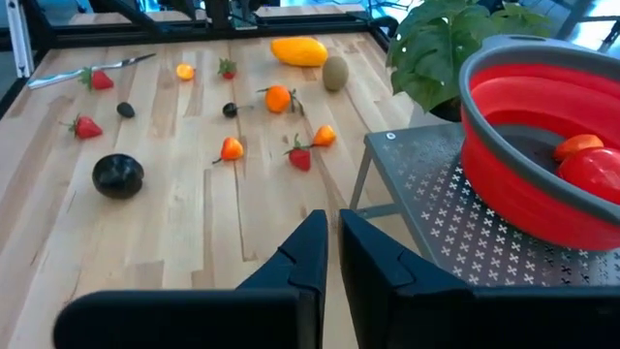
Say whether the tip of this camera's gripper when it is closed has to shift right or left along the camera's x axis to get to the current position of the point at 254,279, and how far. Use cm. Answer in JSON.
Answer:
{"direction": "left", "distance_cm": 2.1}

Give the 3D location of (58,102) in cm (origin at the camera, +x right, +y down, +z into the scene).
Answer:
(-43.5, -12.3, 54.4)

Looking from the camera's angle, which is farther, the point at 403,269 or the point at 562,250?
the point at 562,250

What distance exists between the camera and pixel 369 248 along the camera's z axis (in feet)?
0.25

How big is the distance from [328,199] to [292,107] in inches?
8.35

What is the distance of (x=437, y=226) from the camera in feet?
0.80

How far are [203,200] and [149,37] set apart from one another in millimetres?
490

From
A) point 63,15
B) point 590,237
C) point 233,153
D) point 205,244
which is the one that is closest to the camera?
point 590,237

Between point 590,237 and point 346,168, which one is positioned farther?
point 346,168

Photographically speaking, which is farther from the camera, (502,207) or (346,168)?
(346,168)

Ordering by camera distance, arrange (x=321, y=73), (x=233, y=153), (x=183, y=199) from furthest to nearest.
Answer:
(x=321, y=73), (x=233, y=153), (x=183, y=199)

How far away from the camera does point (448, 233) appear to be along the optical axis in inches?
9.50

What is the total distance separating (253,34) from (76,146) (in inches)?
17.82

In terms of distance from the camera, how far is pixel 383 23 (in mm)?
780

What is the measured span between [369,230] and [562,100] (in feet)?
1.03

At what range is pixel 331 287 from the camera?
0.35 metres

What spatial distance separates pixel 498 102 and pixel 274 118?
0.34 meters

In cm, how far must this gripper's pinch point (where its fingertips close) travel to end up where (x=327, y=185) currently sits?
33.6

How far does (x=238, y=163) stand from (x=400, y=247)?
41.1cm

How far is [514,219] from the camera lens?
9.04 inches

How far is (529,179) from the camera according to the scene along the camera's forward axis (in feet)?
0.61

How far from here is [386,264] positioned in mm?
67

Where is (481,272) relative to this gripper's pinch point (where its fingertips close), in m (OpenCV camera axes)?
(0.112, 0.052, 0.111)

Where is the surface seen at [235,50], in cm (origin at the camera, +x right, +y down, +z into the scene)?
(-16.0, -27.1, 69.8)

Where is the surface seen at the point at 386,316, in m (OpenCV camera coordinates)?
(0.016, 0.029, 0.063)

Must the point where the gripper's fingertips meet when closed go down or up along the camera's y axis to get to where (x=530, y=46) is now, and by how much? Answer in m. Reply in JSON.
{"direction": "up", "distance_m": 0.132}

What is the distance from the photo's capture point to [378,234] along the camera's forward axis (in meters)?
0.08
